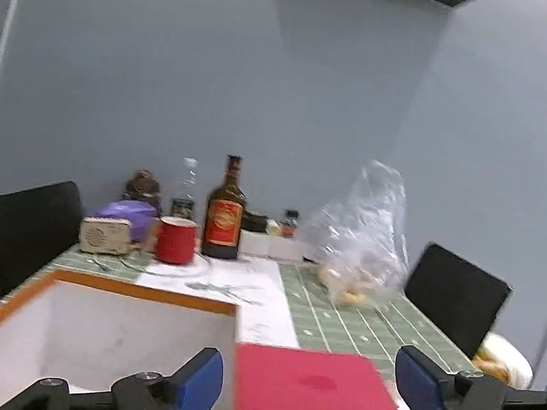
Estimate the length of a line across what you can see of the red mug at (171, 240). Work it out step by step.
Physical span ≈ 8.2 cm
Edge pixels: (156, 238), (194, 243)
Span in the image = √((194 − 156)² + (243 − 238)²) = 38 px
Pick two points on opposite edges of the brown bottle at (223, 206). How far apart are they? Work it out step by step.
Physical span ≈ 8.6 cm
Edge pixels: (207, 204), (244, 209)
Span in the image = √((244 − 207)² + (209 − 204)²) = 37 px
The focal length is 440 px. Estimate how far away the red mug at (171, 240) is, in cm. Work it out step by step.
Distance = focal length × physical span ÷ span in the image = 440 × 8.2 ÷ 38 = 94.9 cm
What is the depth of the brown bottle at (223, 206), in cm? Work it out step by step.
Distance = focal length × physical span ÷ span in the image = 440 × 8.6 ÷ 37 = 102.3 cm
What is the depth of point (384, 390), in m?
0.32
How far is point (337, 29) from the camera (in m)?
1.10
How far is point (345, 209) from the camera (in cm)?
103.9
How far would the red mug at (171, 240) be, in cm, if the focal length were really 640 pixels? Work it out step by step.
Distance = focal length × physical span ÷ span in the image = 640 × 8.2 ÷ 38 = 138.1 cm
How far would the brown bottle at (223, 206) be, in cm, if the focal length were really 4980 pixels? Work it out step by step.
Distance = focal length × physical span ÷ span in the image = 4980 × 8.6 ÷ 37 = 1157.5 cm
